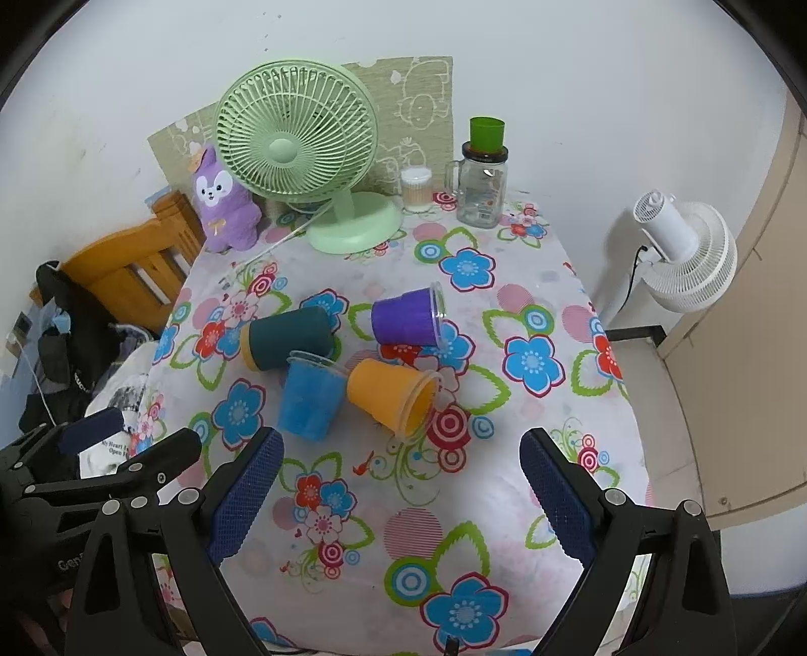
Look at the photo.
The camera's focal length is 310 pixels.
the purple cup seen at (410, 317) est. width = 6.0 cm
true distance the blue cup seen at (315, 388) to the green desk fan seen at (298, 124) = 29.2 cm
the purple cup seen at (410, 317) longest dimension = 8.5 cm
